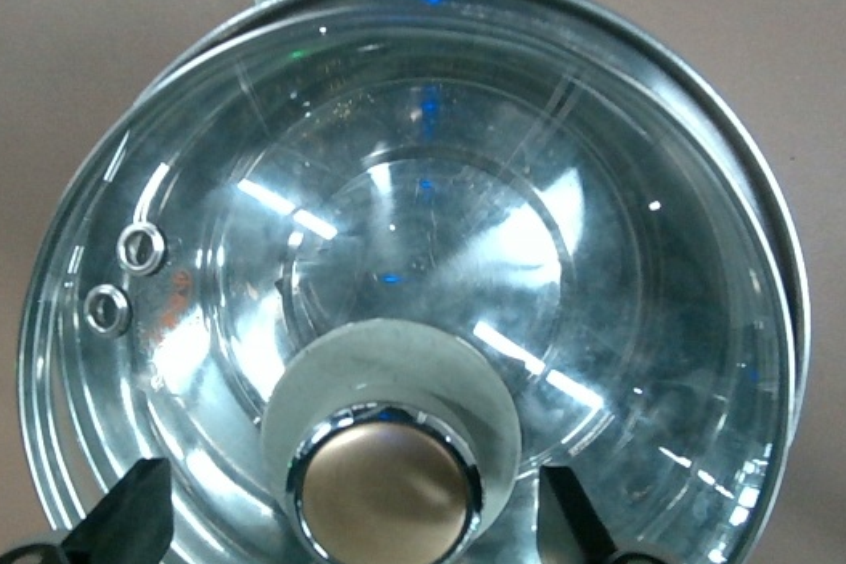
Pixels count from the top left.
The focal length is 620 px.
How wide is the coppery knob seen at (387, 489), for grasping purposes? [m] Answer in JSON.
Answer:
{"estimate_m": 0.037}
What depth would a depth sensor at the camera report for the coppery knob seen at (387, 489)? [m] Answer in JSON.
Answer:
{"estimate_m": 0.131}
